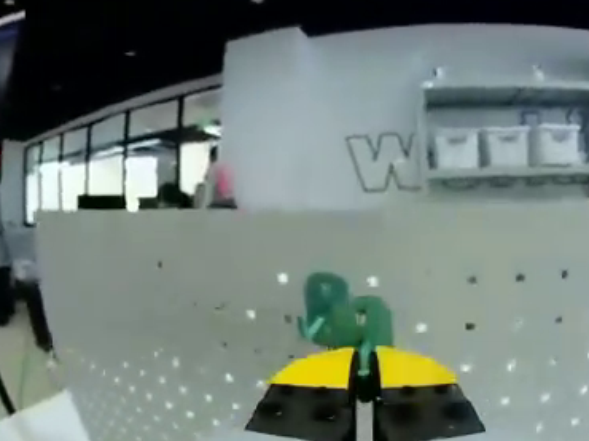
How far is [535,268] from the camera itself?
137 mm

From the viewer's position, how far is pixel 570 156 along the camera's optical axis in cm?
150.9

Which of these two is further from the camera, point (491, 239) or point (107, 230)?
point (107, 230)

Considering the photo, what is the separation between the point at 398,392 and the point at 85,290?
31.8cm

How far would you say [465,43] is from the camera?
2212 mm

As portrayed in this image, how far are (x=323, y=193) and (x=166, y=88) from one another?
2.646m

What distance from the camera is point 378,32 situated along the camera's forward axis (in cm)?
250.8

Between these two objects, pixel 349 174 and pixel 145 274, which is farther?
pixel 349 174

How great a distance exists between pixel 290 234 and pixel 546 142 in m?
2.065

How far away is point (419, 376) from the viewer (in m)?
0.090

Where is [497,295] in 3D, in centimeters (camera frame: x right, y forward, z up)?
(10.1, 14.6, -4.1)

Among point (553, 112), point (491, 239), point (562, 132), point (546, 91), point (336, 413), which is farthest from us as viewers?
point (553, 112)

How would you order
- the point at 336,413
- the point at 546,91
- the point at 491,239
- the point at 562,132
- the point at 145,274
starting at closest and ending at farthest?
the point at 336,413 → the point at 491,239 → the point at 145,274 → the point at 562,132 → the point at 546,91

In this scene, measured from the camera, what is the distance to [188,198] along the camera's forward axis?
7.790 ft

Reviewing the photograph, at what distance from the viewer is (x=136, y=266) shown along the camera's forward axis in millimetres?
247

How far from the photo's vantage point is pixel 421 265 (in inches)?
6.36

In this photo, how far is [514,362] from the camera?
0.144 metres

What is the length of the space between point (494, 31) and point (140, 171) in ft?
14.232

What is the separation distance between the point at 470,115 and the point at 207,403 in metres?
2.566

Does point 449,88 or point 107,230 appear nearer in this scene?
point 107,230

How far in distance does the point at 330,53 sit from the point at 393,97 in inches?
28.30

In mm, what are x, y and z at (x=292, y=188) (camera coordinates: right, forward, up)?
(-20, 2687, 252)

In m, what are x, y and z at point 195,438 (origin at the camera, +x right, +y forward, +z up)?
(-0.099, 0.247, -0.193)
